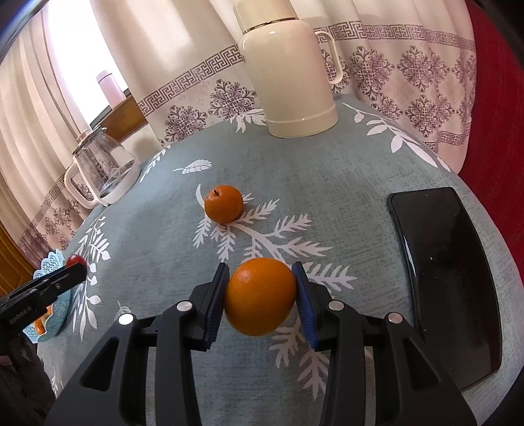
Q1. I need the width of the smaller orange at (x=223, y=207).
A1. roughly 4.0 centimeters

Q2. Which of the cream thermos jug at (x=290, y=75) and the smaller orange at (x=223, y=207) is at the front, depth-wise?
A2. the smaller orange

